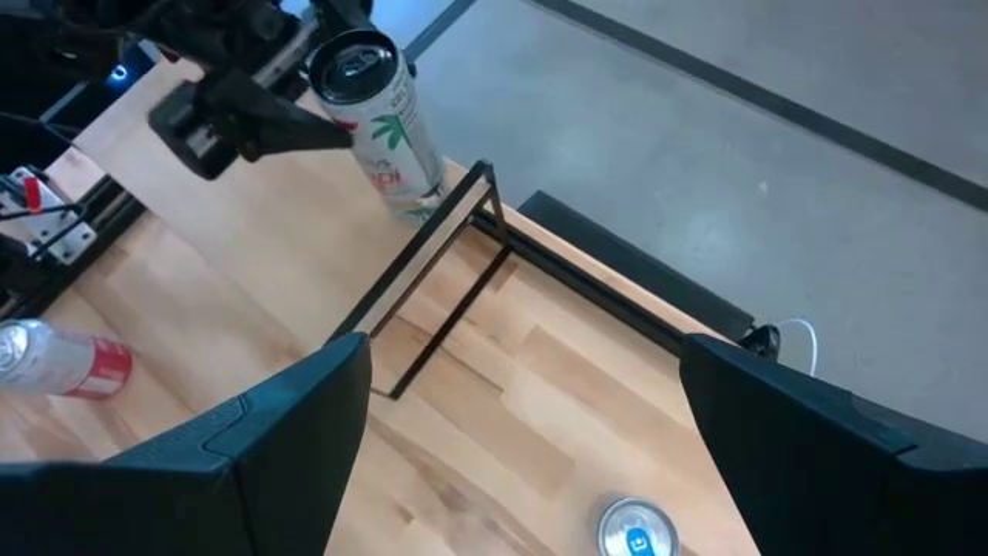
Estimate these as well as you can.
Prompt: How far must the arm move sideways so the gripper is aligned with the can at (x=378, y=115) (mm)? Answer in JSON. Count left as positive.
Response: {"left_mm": 81}

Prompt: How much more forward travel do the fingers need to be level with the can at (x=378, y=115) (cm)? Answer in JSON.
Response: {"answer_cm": 23.2}

